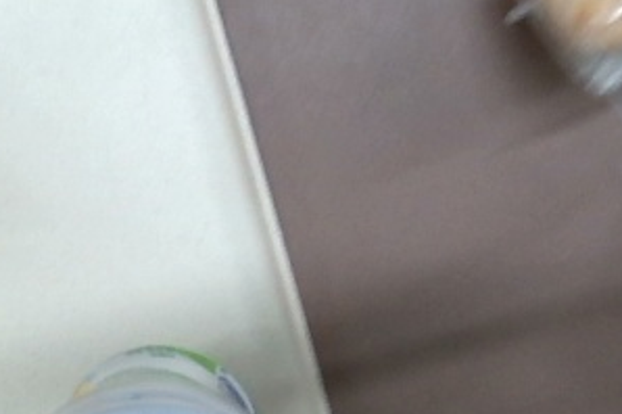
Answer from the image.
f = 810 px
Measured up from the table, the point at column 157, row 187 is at 0.0 cm.
